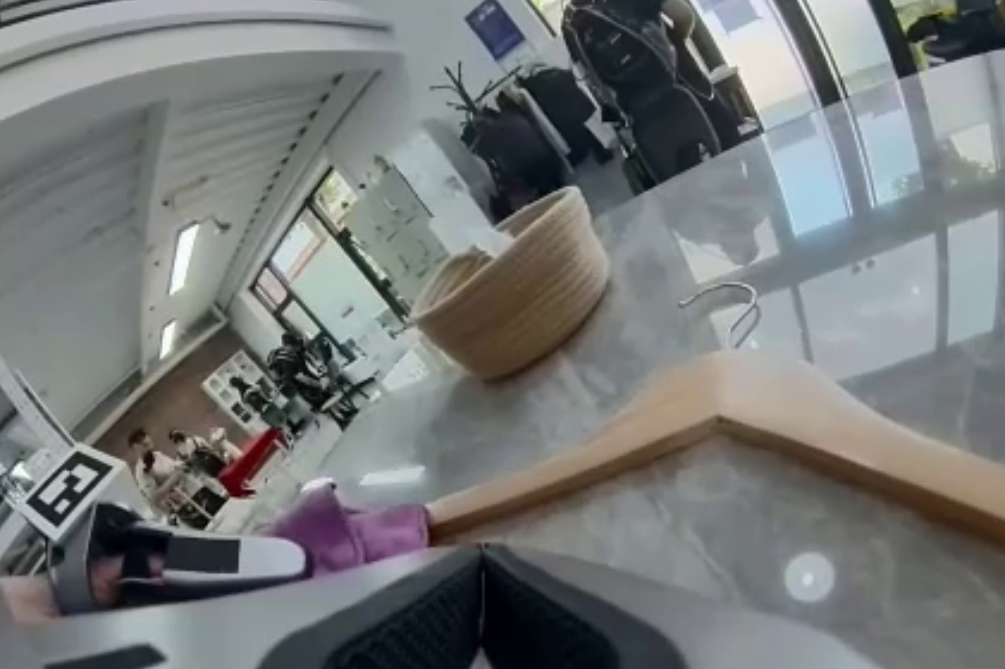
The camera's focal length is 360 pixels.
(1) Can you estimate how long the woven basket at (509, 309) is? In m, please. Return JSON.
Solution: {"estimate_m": 0.167}
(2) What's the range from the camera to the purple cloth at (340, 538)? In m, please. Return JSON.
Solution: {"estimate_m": 0.183}
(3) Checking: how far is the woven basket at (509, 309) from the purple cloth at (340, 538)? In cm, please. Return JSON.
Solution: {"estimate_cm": 19.7}
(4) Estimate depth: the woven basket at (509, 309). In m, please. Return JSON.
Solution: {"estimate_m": 0.277}
